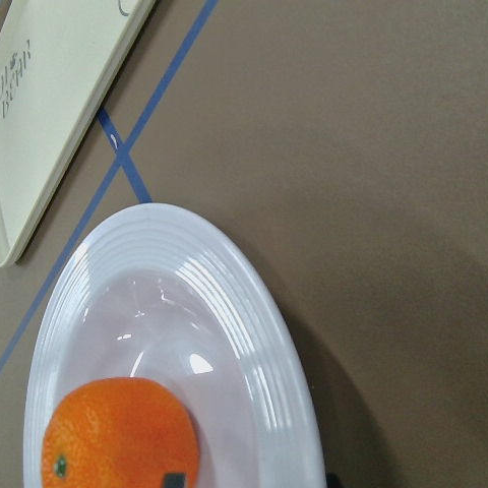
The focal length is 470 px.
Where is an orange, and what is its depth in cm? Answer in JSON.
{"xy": [119, 432], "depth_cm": 18.3}
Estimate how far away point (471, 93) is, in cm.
15.4
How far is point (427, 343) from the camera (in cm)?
15.4
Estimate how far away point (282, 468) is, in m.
0.144
